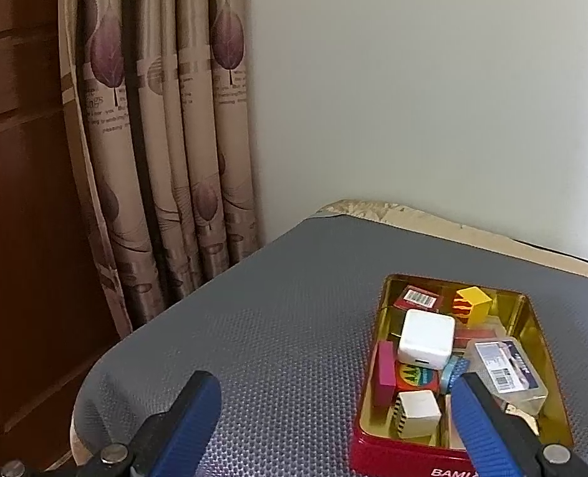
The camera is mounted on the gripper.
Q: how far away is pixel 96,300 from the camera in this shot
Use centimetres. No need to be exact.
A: Around 82 cm.
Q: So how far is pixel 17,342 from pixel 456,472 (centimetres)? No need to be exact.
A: 86 cm
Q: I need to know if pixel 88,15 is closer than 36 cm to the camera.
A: no
